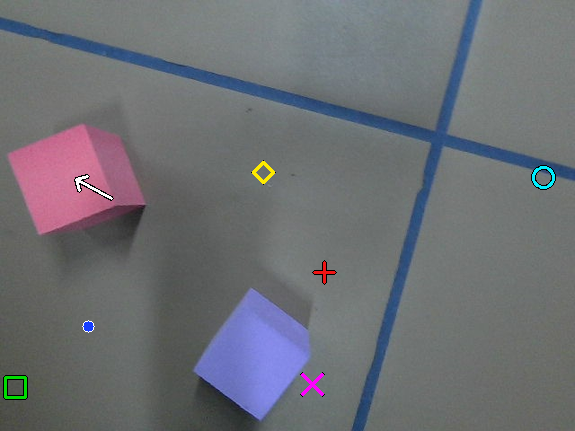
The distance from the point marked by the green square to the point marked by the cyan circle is 487 mm.
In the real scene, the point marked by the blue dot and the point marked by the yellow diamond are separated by 202 mm, point to point.
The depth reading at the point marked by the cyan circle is 346 mm.
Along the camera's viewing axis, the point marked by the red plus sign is 353 mm out.
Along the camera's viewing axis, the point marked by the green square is 361 mm out.
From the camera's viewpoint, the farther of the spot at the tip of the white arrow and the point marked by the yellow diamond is the point marked by the yellow diamond.
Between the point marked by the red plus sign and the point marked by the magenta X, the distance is 98 mm.
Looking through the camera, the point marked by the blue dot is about 358 mm away.
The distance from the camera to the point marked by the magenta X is 357 mm.
